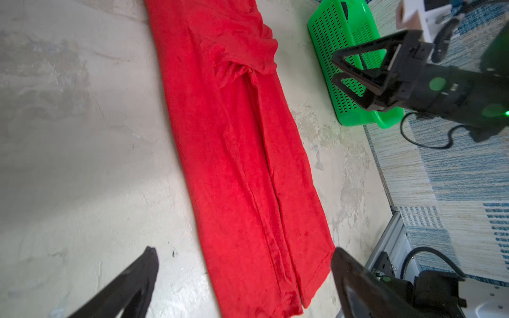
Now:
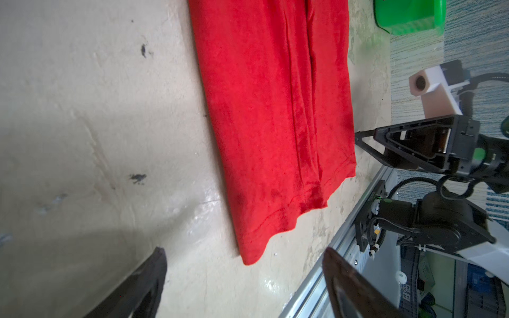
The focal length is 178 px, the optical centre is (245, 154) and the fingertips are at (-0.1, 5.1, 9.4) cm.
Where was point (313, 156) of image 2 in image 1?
[287, 270]
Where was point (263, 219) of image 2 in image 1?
out of view
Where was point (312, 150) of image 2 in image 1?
[287, 265]
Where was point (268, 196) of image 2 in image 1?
[252, 316]
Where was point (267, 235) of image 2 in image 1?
out of view
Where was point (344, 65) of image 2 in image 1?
[309, 182]
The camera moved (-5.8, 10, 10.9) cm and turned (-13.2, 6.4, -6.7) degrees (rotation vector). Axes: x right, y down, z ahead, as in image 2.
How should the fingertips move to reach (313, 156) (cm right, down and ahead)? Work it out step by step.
Match in image 1: (287, 270)
Lens distortion: small, but non-square pixels can throw off triangulation
Estimated depth ~ 19.9 cm
Right of the camera = (x - centre x) * depth / focal length = (313 - 245) * 19.9 / 178 = 7.6 cm
Down from the camera = (y - centre y) * depth / focal length = (156 - 154) * 19.9 / 178 = 0.2 cm
From the fingertips = (right, down, depth) - fingertips = (7.6, 0.2, 19.9) - (-0.1, 5.1, 9.4) = (7.7, -4.9, 10.5) cm
Would the fingertips close on that exact spot? no
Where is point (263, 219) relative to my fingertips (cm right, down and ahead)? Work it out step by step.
Match in image 1: out of view, so can't triangulate
Estimated depth ~ 15.0 cm
Right of the camera ~ 1.5 cm
Down from the camera ~ 5.2 cm
From the fingertips = (right, down, depth) - fingertips = (1.5, 5.2, 15.0) - (-0.1, 5.1, 9.4) = (1.6, 0.1, 5.6) cm
Would the fingertips close on that exact spot? no
